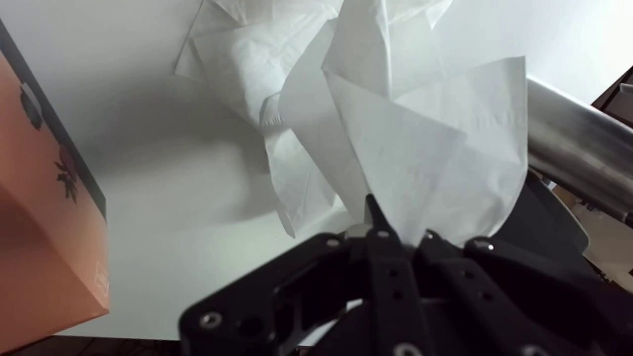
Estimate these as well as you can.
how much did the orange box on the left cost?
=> Can't tell the price of the orange box from a photo.
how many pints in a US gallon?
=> 8 pints
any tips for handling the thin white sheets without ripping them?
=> Grip lightly, pull slowly
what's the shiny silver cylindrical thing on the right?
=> A metal tube or bar
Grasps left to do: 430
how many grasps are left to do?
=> There are 430 grasps left to do.
Figure out the depth difference between point (586, 84) and the closer metal tube @ (578, 149)
In inches, please. Tell me briefly.
=> About 6.0 in.
Need depth of point (451, 266) from the camera. In inches, please. Tell me briefly.
=> Depth: 4.0 in.
